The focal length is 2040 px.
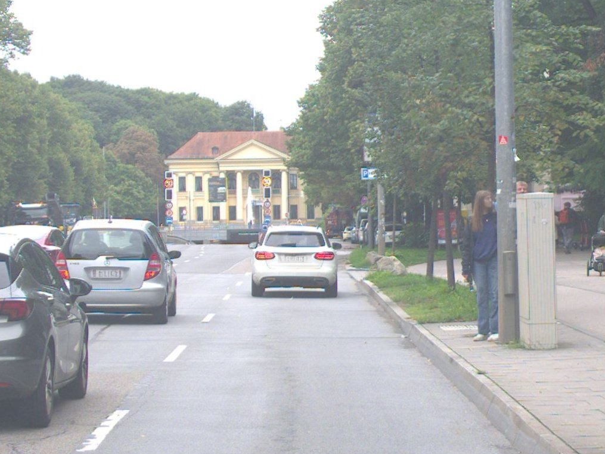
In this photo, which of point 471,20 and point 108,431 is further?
point 471,20

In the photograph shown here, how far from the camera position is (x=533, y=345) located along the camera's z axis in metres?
21.7

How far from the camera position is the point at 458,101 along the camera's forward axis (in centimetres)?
2793

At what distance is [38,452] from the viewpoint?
1327 centimetres

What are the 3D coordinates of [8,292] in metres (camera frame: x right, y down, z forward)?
(-2.05, 0.45, 14.24)

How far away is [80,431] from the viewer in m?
14.6

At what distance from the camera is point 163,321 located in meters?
29.3

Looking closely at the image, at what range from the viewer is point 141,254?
97.8ft

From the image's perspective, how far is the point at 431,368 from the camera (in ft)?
69.4

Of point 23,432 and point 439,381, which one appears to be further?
point 439,381

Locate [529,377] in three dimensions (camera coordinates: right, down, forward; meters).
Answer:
(1.97, 1.30, 17.75)

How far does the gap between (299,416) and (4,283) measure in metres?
2.93

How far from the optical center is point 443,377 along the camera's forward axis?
20.1 m

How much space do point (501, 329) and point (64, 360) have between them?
9.40 m

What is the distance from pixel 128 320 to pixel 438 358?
7904 millimetres

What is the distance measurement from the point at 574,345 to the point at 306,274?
19.7m

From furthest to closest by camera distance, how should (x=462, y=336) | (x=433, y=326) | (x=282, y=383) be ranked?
(x=433, y=326) → (x=462, y=336) → (x=282, y=383)

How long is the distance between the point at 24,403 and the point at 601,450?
435 centimetres

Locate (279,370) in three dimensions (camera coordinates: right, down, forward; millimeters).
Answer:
(-225, 1427, 20519)

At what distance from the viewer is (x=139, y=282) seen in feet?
97.7

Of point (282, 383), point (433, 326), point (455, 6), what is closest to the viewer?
point (282, 383)

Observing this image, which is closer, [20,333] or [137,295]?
[20,333]

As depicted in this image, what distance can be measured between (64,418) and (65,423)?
0.68m
